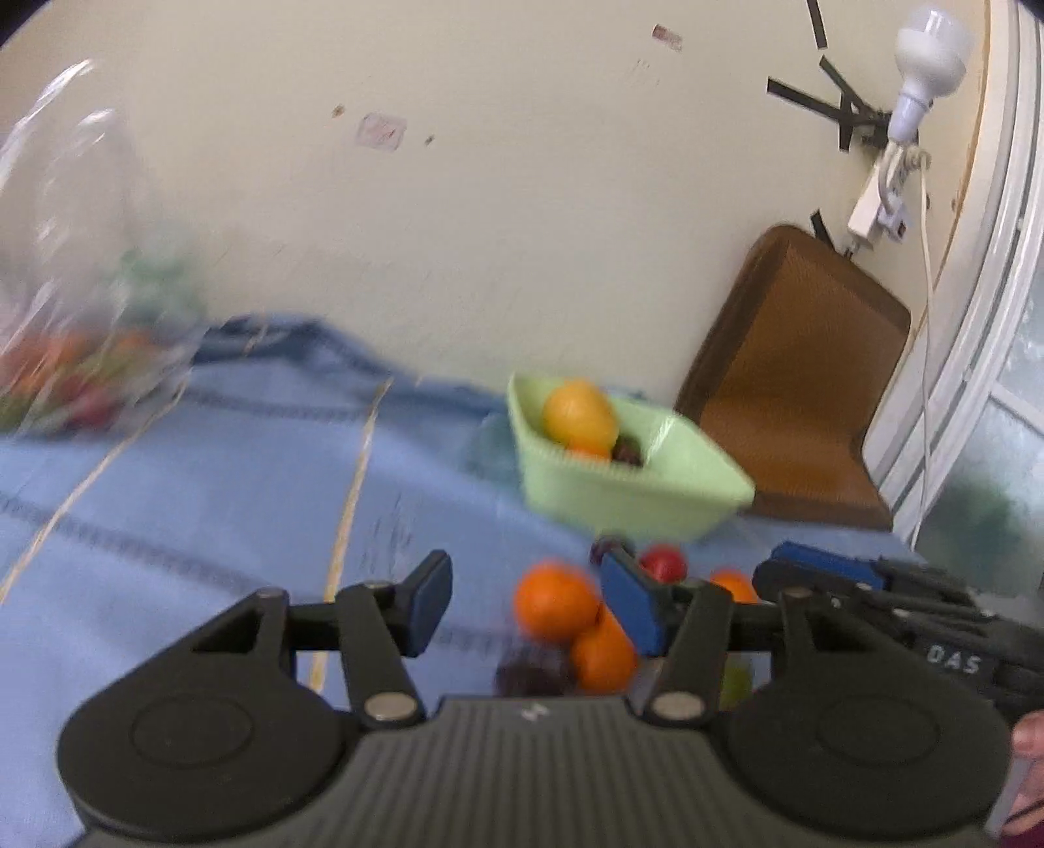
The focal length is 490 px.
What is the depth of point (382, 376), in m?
0.395
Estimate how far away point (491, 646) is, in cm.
20.7
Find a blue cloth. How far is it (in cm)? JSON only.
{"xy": [226, 501], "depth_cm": 22.2}
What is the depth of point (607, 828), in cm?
3.8
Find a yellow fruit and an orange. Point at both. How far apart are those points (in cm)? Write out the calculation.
Yellow fruit: at (578, 413), depth ~ 37.8 cm
Orange: at (556, 599), depth ~ 21.1 cm
Offset across the image ~ 9.8 cm
Depth offset = 37.8 - 21.1 = 16.7 cm
Total distance = sqrt(offset across the image**2 + depth offset**2) = sqrt(9.8**2 + 16.7**2) = 19.4 cm
